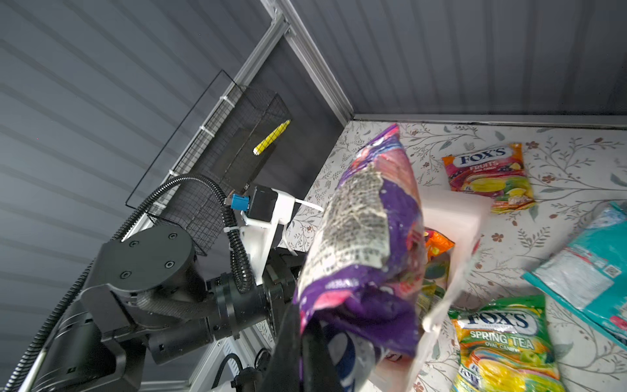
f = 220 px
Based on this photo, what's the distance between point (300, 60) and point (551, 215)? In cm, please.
roughly 67.8 centimeters
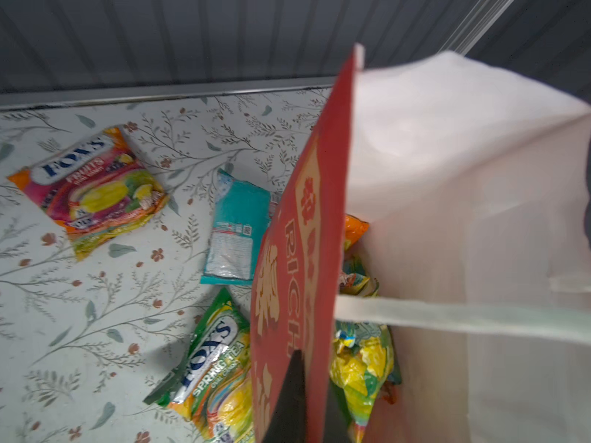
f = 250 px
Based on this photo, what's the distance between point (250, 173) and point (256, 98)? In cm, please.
roughly 14.3 centimeters
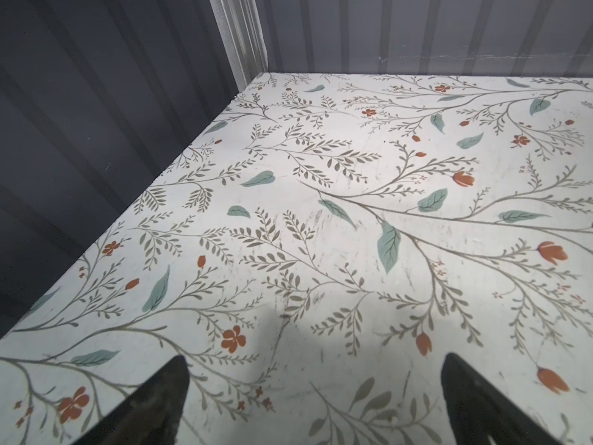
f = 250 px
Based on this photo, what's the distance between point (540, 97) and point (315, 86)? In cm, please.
roughly 24.7 centimeters
